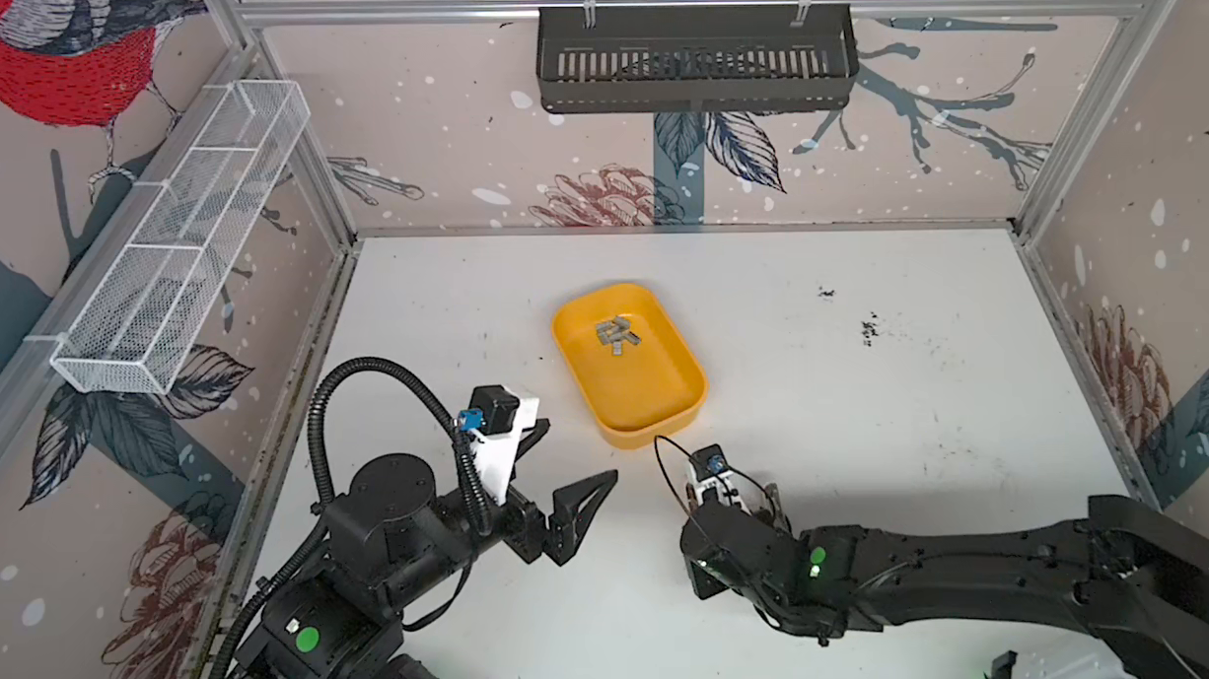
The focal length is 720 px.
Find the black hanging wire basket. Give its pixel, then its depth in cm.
(804, 57), 95.2 cm
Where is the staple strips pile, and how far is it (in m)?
(617, 330), 1.094 m
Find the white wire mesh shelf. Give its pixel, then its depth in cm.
(132, 332), 71.1 cm
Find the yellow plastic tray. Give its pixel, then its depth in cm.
(642, 386), 103.5 cm
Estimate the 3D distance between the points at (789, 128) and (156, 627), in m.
1.059
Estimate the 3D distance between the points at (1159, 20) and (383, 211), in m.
1.198
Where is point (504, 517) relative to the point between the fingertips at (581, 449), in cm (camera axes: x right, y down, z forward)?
-5.5, 3.6, -8.6
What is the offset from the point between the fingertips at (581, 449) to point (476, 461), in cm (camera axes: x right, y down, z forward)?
-7.3, -1.4, -10.3
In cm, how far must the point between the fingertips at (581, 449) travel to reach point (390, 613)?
21.7
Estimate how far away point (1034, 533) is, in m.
0.506
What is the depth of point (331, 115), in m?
1.089
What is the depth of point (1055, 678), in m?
0.576
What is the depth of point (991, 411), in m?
1.001
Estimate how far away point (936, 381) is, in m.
1.047
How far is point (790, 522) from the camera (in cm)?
88.6
